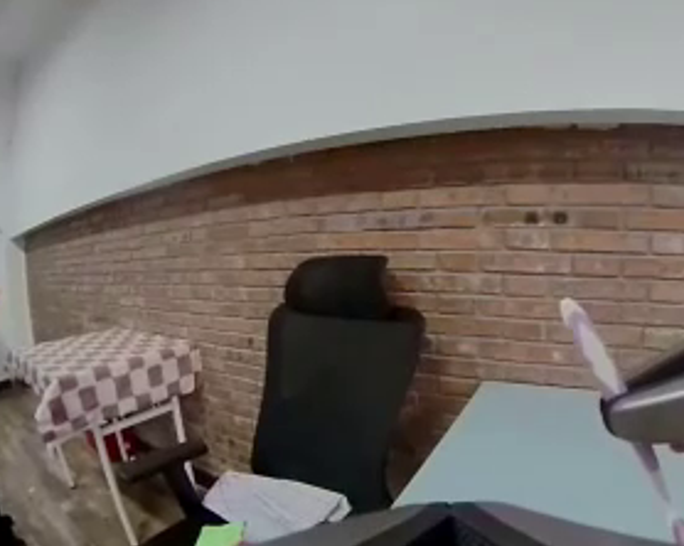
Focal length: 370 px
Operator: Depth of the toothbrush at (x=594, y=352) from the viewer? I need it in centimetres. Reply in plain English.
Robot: I'd estimate 16.1 centimetres.
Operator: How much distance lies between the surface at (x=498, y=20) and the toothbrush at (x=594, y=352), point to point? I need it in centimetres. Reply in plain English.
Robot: Best guess: 85.5 centimetres.
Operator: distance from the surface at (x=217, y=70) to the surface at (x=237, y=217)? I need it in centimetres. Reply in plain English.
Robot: roughly 50.3 centimetres
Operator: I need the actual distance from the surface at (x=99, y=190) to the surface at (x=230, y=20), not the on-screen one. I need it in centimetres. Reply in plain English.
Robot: It comes to 101.4 centimetres.
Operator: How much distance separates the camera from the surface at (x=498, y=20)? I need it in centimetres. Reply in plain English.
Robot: 71.8 centimetres, roughly.
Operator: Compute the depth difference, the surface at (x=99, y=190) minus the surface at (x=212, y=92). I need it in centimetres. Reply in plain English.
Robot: That's about 48.0 centimetres.
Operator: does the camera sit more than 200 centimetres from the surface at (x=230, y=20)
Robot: No.
